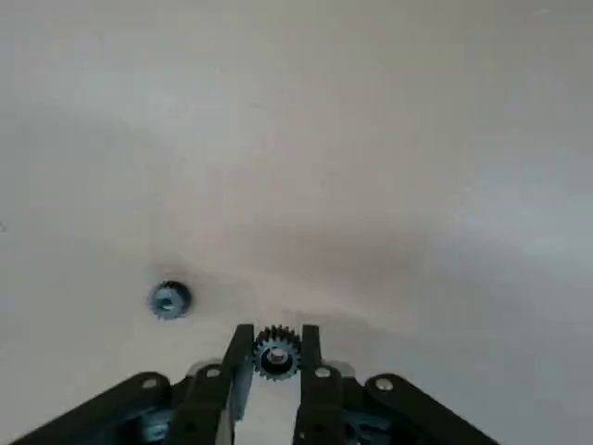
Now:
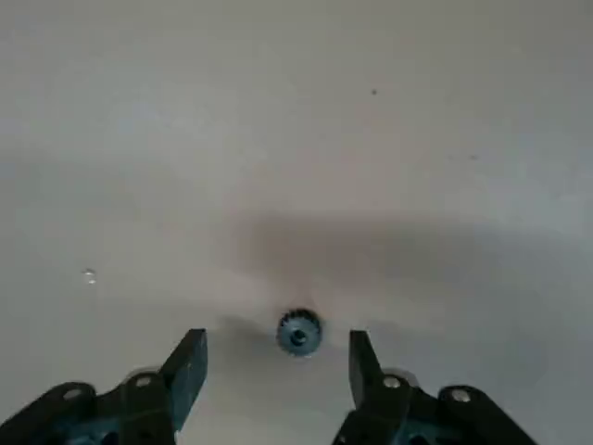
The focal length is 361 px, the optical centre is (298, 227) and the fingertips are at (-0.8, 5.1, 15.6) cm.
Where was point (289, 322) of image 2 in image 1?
[161, 291]
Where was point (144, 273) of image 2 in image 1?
[47, 233]
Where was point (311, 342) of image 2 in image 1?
[176, 309]
